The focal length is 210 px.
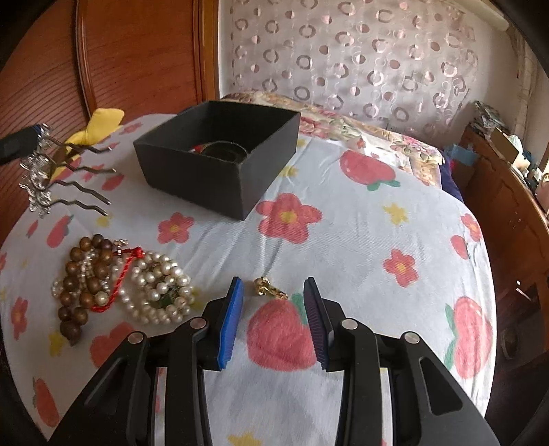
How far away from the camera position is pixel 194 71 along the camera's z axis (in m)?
0.922

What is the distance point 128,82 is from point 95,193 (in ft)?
2.768

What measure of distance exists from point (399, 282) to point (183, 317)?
16.1 centimetres

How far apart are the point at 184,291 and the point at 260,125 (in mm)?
197

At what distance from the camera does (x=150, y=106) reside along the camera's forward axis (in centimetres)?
78.2

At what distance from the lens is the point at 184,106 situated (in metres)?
1.011

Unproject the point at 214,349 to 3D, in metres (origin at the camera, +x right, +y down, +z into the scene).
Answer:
(-0.022, 0.044, 0.068)

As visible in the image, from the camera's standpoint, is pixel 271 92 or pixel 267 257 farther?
pixel 271 92

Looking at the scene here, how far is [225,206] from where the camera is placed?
0.547 ft

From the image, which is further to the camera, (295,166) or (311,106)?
(311,106)

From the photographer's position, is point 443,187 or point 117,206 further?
point 443,187

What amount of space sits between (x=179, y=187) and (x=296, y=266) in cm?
12.4

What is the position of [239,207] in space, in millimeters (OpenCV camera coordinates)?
(-26, -18, 161)

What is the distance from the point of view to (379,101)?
56.91 inches

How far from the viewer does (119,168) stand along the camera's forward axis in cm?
23.0

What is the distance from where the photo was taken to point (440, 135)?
1.334 meters

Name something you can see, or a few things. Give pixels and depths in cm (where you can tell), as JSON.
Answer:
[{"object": "wooden headboard", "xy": [137, 51]}, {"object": "gold ring", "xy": [268, 286]}, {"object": "bed", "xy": [377, 240], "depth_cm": 17.0}, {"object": "box", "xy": [216, 154]}, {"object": "brown bead bracelet", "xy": [82, 274]}, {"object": "pearl bracelet", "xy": [161, 292]}]

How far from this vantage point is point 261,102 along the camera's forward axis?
1.067 meters
